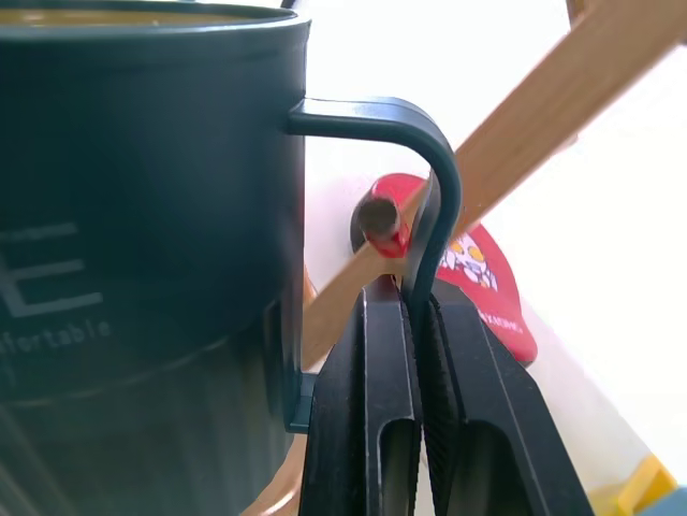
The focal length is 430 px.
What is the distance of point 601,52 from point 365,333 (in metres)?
0.108

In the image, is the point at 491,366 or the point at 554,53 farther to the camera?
the point at 554,53

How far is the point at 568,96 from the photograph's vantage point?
0.122 meters

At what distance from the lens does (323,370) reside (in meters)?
0.071

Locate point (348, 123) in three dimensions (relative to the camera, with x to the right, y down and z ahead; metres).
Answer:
(0.002, -0.021, 0.066)

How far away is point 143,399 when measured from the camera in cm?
7.3

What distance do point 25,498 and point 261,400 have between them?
5.0 cm

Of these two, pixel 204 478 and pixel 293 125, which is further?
pixel 204 478

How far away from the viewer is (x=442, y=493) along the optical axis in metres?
0.065

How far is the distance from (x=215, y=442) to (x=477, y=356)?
0.190 feet

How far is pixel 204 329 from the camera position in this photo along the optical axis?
7.3 cm

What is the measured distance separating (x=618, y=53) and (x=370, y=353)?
0.112 meters

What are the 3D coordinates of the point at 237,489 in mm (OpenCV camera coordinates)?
(-25, 57, 104)

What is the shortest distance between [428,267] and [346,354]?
0.070ft

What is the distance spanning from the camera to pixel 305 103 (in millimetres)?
70

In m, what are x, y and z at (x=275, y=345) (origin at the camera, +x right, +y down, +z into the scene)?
(-0.013, 0.018, 0.089)

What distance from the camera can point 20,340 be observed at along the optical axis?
0.198 feet

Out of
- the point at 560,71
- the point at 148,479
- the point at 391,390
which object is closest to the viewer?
the point at 391,390

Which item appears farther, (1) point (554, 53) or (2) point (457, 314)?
(1) point (554, 53)

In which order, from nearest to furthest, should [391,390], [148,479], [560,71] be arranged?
[391,390] < [148,479] < [560,71]

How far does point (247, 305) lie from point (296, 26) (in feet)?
0.156

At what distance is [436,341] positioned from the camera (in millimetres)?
70

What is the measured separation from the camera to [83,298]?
6.0cm
